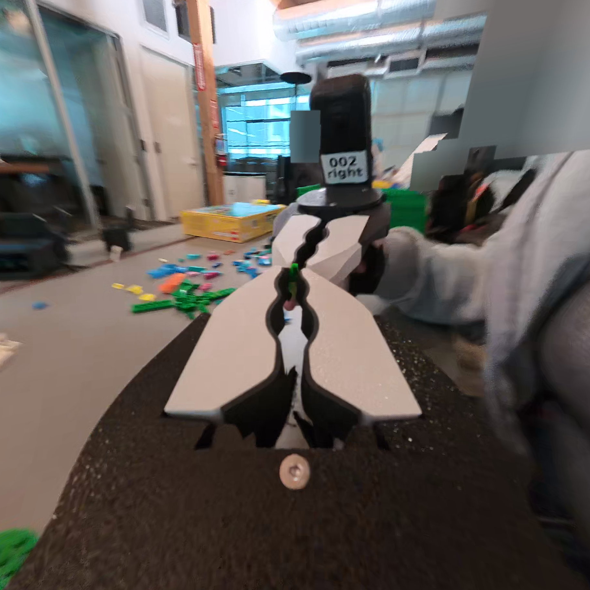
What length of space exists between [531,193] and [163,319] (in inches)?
15.91

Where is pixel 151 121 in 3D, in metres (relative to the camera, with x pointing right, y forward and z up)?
(-2.214, 3.952, 2.667)

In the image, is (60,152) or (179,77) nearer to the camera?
(60,152)

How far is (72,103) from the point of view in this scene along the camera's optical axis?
3.63 metres

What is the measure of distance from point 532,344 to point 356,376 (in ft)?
0.77

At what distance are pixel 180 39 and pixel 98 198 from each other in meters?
2.89

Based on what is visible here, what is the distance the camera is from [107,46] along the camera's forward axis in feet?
10.89

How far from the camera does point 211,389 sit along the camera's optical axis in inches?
2.71

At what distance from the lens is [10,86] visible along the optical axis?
2.65 metres

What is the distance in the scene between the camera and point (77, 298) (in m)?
0.36

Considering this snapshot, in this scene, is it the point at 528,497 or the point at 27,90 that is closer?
the point at 528,497

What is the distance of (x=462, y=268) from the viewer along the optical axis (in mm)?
304

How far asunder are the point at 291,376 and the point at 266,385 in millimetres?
172

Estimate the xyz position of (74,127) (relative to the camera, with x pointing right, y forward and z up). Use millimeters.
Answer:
(-3240, 3757, 2458)

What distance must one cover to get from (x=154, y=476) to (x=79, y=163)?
444.2 centimetres

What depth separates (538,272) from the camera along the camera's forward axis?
205mm

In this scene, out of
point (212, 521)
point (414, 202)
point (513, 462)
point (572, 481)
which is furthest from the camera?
point (414, 202)

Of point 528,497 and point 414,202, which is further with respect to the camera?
point 414,202

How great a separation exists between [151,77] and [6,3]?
1.52 metres

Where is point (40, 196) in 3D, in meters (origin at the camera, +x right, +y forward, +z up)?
(-3.156, 3.170, 1.215)

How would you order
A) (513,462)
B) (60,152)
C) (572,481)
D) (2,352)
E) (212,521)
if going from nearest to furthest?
(212,521), (572,481), (513,462), (2,352), (60,152)

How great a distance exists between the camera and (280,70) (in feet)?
14.65

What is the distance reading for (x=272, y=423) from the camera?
189mm
